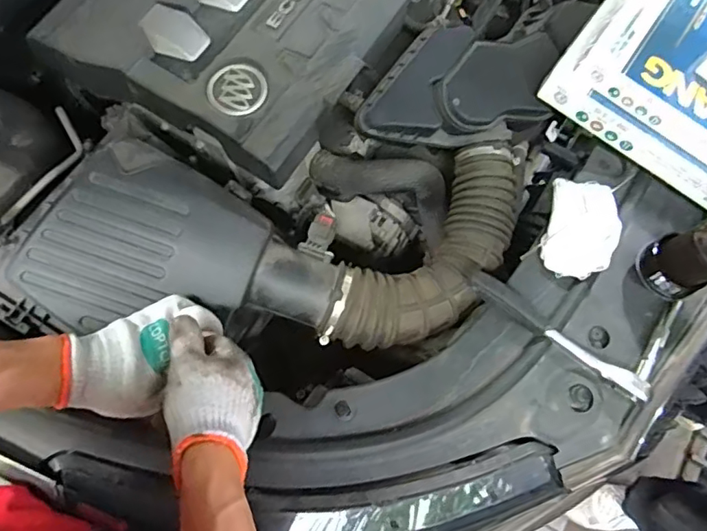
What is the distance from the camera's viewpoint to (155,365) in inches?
20.42

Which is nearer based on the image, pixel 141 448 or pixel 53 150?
pixel 141 448

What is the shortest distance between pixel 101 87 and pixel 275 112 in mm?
228

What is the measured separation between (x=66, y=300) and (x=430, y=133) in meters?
0.474

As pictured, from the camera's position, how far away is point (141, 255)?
61.0 centimetres

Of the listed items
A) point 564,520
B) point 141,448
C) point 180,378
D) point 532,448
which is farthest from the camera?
point 564,520

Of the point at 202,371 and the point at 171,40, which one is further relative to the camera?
the point at 171,40

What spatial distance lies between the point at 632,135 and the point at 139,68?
609 millimetres

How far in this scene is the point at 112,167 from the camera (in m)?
0.609

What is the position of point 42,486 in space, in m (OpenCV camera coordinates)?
(-0.289, 0.207, 0.514)

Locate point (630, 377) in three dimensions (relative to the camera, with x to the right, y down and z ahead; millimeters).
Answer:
(314, 127, 594)

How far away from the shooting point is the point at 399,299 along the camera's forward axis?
0.642 meters

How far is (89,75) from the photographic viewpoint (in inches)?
26.98

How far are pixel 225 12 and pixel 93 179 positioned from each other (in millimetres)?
286

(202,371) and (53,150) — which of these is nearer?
(202,371)

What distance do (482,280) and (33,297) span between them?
0.498 meters

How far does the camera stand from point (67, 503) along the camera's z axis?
0.514 m

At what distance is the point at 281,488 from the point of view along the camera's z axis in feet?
1.793

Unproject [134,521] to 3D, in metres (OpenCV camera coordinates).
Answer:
(-0.218, 0.256, 0.545)

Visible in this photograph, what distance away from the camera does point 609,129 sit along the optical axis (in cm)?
64.6

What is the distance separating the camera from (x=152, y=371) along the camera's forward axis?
515mm

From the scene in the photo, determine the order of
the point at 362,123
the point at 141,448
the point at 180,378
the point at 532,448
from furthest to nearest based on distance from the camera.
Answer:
1. the point at 362,123
2. the point at 532,448
3. the point at 141,448
4. the point at 180,378

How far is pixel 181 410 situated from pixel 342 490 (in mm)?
209
